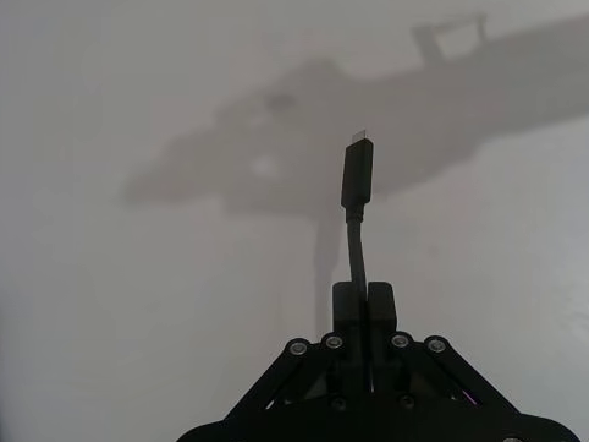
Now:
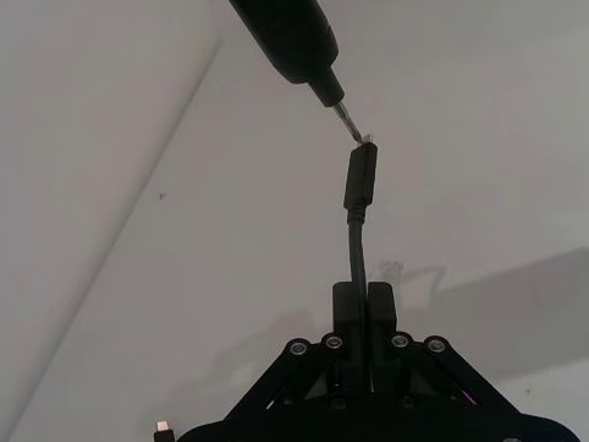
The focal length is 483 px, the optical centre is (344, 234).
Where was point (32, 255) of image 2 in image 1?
out of view
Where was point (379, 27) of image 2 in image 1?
out of view
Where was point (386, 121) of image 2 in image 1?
out of view
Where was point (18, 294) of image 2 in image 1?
out of view
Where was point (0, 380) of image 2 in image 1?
out of view
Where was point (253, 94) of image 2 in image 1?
out of view
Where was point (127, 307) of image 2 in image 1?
out of view
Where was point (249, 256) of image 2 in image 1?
[68, 51]
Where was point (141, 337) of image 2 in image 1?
out of view
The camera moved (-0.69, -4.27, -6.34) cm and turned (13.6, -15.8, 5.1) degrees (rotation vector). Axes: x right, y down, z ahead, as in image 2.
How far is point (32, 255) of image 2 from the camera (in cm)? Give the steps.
In image 1: out of view, so can't triangulate
Estimated depth: about 48.1 cm
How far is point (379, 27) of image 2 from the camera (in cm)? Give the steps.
In image 1: out of view, so can't triangulate
Estimated depth: about 59.2 cm
